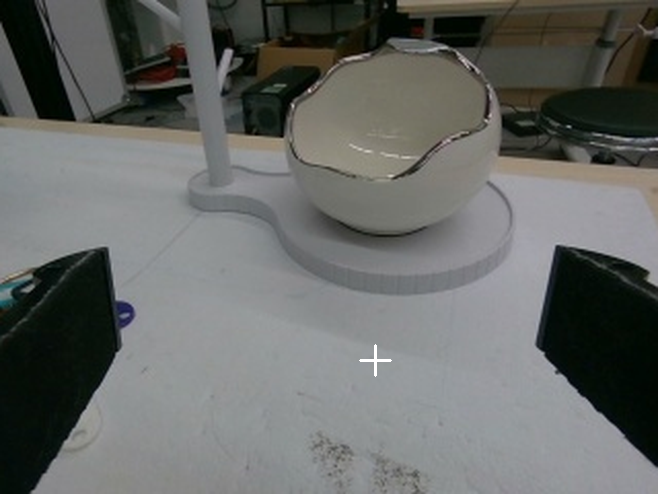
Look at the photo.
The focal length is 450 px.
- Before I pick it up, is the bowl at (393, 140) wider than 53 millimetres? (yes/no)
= Yes
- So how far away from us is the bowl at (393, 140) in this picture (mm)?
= 330
